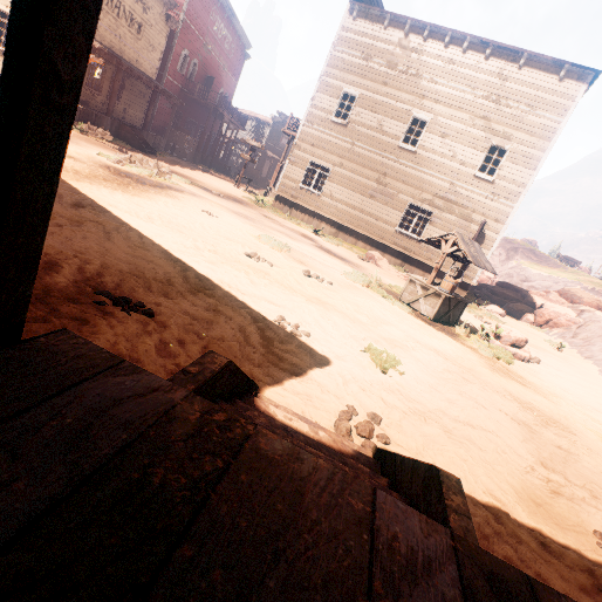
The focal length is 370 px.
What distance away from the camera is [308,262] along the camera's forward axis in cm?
986

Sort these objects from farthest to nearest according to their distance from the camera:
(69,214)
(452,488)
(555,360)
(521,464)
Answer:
(555,360)
(69,214)
(521,464)
(452,488)

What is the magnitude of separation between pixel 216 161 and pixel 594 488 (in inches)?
1434

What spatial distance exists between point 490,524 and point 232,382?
7.59 ft

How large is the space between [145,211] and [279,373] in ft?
18.5

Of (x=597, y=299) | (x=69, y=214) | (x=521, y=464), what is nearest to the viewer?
(x=521, y=464)

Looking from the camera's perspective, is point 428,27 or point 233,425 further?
point 428,27

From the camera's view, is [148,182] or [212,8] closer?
[148,182]

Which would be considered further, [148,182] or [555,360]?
[555,360]

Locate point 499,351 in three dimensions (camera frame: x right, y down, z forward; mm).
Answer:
(5063, 1300, 9406)

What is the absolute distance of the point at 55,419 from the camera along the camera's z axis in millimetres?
972

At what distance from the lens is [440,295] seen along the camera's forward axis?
9.88 m

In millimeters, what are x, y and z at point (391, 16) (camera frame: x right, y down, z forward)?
(4531, -14108, 18372)

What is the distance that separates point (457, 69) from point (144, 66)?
62.1 ft

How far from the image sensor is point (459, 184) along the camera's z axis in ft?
59.2

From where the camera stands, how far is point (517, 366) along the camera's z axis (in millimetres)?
9204

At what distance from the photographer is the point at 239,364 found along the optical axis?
351cm

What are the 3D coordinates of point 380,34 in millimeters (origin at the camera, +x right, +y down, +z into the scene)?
(4016, -13457, 18706)

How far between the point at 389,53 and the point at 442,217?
867 centimetres

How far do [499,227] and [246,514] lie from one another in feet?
64.6

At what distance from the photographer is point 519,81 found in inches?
656

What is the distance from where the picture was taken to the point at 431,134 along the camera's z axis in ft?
60.1

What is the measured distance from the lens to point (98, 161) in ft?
37.1
